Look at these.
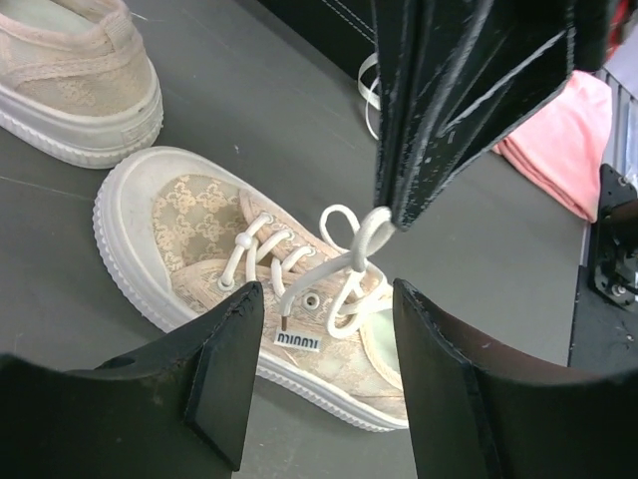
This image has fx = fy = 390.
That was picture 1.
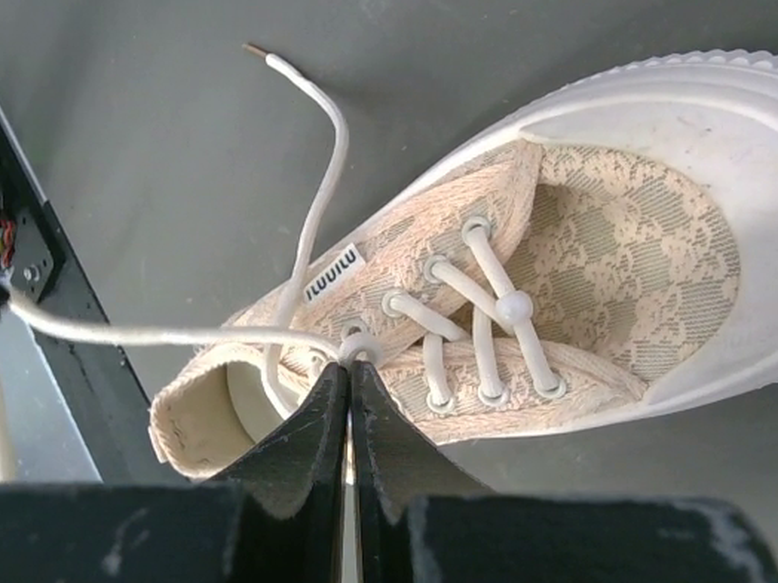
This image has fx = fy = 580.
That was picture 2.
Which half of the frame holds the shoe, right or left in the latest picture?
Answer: right
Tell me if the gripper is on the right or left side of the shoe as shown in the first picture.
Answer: right
